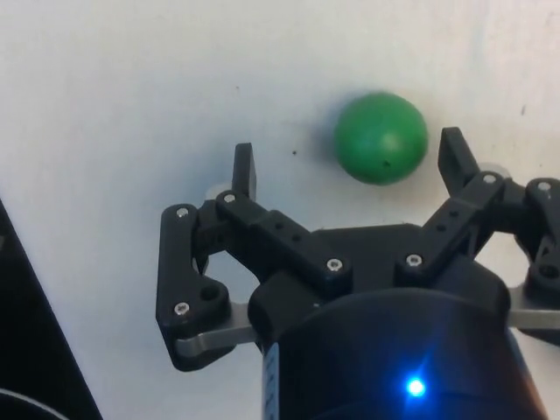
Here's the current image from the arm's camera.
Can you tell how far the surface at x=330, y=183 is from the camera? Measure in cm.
29.6 cm from the camera.
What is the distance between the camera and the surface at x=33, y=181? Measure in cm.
The surface at x=33, y=181 sits about 31.8 cm away.
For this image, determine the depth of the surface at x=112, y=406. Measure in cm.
Close to 45.4 cm.
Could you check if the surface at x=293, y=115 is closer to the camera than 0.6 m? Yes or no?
Yes
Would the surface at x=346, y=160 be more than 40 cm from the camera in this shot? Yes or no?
No
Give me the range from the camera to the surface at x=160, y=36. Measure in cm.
It's 25.7 cm away.
